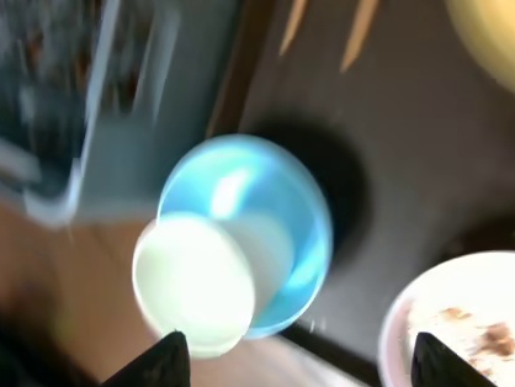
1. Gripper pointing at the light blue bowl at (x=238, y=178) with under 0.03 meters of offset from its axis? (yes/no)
No
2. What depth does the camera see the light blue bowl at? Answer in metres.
Approximately 0.270 meters
